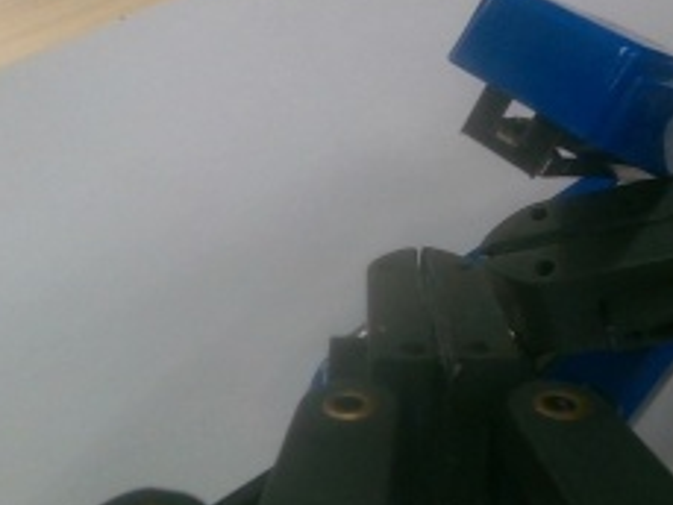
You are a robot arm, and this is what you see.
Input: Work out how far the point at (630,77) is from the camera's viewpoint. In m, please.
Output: ~0.090 m
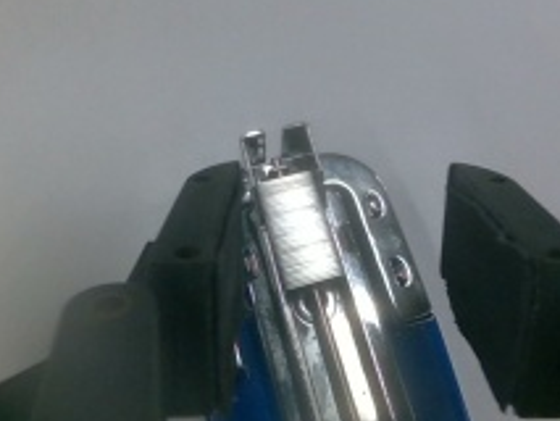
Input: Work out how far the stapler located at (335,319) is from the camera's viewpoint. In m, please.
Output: ~0.113 m
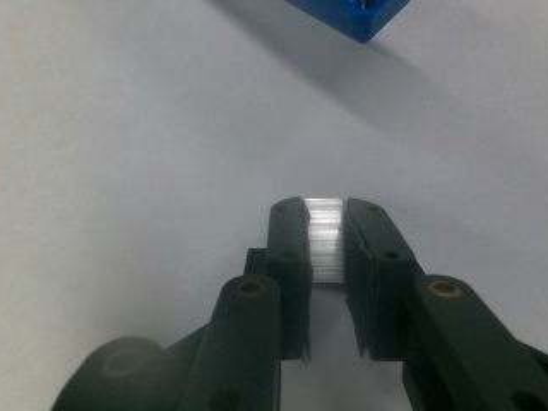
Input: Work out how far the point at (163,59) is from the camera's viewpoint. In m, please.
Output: ~0.135 m
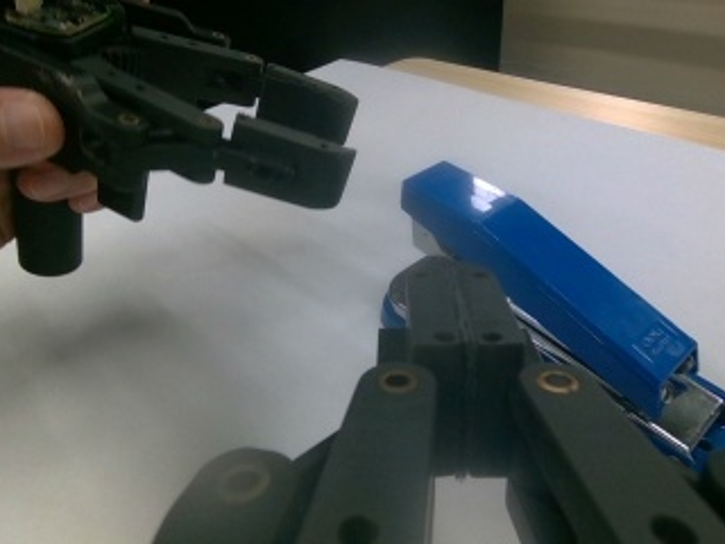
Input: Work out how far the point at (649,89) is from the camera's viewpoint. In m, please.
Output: ~1.242 m
